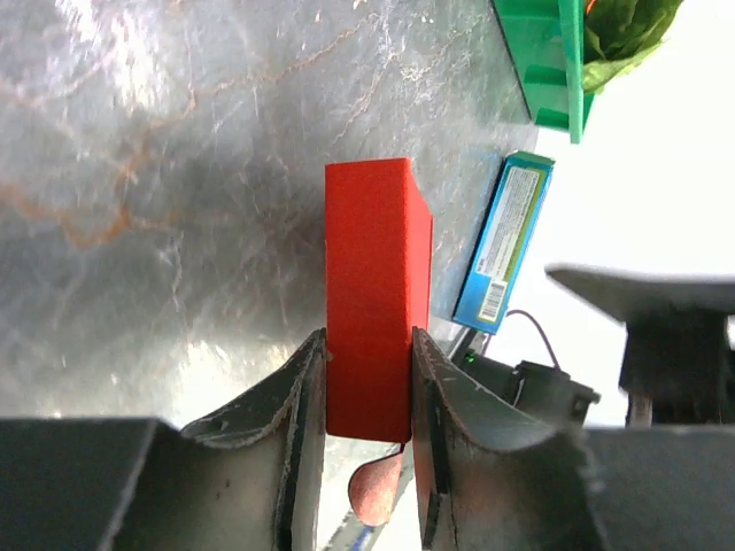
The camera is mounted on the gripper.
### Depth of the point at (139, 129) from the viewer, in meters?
0.11

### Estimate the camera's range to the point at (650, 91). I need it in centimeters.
59

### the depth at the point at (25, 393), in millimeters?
107

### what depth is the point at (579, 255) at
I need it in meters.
0.74

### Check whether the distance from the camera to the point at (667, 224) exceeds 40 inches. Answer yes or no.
No.

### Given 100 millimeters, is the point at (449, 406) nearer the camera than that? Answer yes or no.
Yes.

